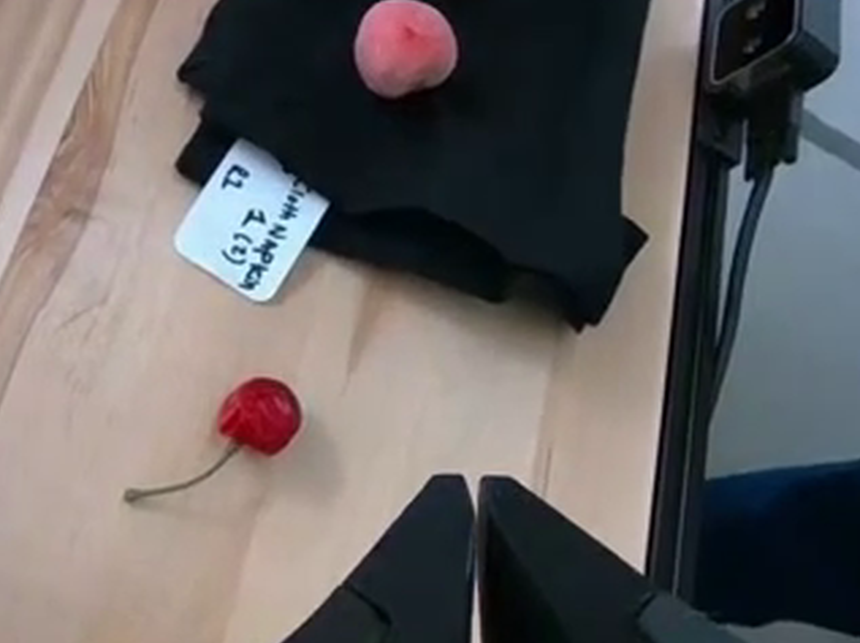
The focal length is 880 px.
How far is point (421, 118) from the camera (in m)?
0.305
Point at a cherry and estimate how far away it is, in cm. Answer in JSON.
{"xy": [259, 419], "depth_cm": 25.1}
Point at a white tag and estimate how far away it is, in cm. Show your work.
Position in the image: (253, 215)
Edge pixels: (204, 191), (299, 254)
Span in the image = sqrt((299 - 204)^2 + (254 - 191)^2) = 114 px
Actual span: about 3.6 cm
Depth = focal length * actual span / span in the image = 880 * 3.6 / 114 = 27.8 cm
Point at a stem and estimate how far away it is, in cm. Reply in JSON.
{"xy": [150, 492], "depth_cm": 24.9}
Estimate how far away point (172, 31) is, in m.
0.288
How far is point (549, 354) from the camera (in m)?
0.320
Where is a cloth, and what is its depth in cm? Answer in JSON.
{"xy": [465, 172], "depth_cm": 29.4}
